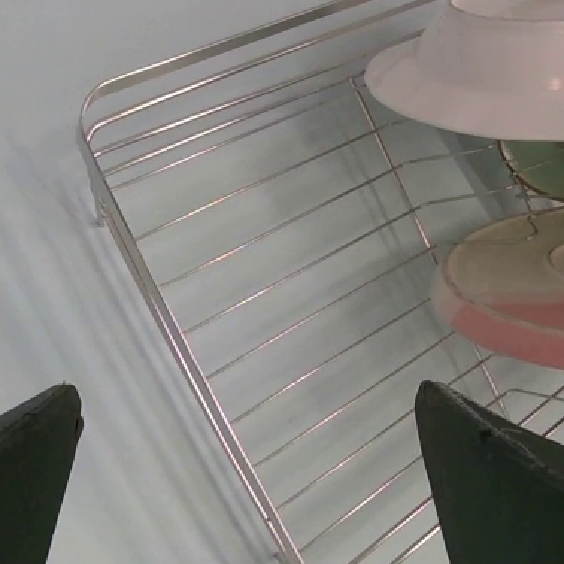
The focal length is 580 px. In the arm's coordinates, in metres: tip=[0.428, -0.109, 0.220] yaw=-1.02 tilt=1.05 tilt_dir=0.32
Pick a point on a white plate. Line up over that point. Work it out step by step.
White plate: pixel (546, 57)
Going straight down, the gripper lands at: (122, 402)
Offset right in the image ~ 0.189 m
Offset up in the image ~ 0.174 m
Image right, in the arm's axes = (cos(yaw), sin(yaw)) = (cos(-1.02), sin(-1.02)) = (0.523, -0.852)
Image up, in the arm's axes = (-sin(yaw), cos(yaw)) = (0.852, 0.523)
Move = offset right * image right + offset up * image up = 0.189 * (0.523, -0.852) + 0.174 * (0.852, 0.523) = (0.247, -0.070) m
Goal = tip + move = (0.428, -0.109) + (0.247, -0.070) = (0.675, -0.179) m
Distance to move = sqrt(0.247**2 + (-0.070)**2) = 0.257 m
Lined up already (within 0.02 m)? 0.257 >= 0.02, so no
